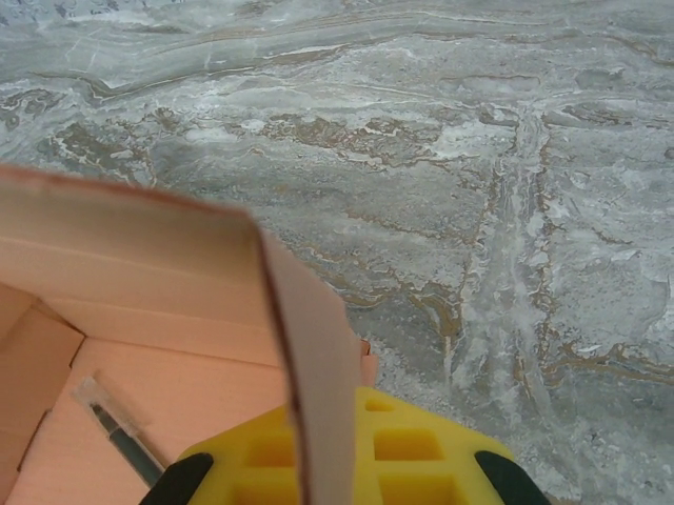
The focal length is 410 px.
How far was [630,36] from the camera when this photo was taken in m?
0.306

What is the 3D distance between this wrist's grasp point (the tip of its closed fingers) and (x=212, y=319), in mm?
77

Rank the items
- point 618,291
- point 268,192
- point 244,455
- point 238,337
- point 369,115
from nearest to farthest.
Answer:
point 244,455
point 238,337
point 618,291
point 268,192
point 369,115

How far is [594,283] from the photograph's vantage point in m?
0.204

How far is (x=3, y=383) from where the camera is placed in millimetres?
167

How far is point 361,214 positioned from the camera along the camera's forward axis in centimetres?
24.0

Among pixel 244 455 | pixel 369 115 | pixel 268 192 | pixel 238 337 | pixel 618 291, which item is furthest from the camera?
pixel 369 115

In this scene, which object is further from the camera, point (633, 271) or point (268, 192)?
point (268, 192)

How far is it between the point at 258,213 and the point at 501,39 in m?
0.237

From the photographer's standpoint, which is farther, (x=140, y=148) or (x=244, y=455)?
(x=140, y=148)

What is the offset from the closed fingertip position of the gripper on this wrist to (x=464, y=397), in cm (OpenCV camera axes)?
(5.5, 2.8, 8.8)

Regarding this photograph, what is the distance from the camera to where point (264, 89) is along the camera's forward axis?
311 mm

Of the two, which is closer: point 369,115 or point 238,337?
point 238,337

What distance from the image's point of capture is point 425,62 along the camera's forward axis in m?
0.311

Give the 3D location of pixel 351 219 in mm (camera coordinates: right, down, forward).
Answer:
(7, -19, 239)

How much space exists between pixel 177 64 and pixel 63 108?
95mm

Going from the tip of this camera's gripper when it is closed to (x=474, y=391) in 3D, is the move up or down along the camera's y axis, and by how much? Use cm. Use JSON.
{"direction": "down", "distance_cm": 2.6}

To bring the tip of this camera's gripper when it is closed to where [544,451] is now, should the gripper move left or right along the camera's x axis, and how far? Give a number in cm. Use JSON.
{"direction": "right", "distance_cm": 8.4}

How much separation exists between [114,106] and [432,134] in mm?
243

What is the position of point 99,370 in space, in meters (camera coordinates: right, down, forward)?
(-0.114, 0.056, 0.195)

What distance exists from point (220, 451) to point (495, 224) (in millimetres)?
200

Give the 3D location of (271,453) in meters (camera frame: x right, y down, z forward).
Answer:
(-0.012, 0.036, 0.073)

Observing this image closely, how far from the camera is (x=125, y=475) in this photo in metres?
0.175

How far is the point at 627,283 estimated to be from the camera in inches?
7.96

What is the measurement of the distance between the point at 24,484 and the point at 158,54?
323 mm

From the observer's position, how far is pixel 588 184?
0.776 feet

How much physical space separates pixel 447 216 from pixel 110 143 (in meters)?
0.241
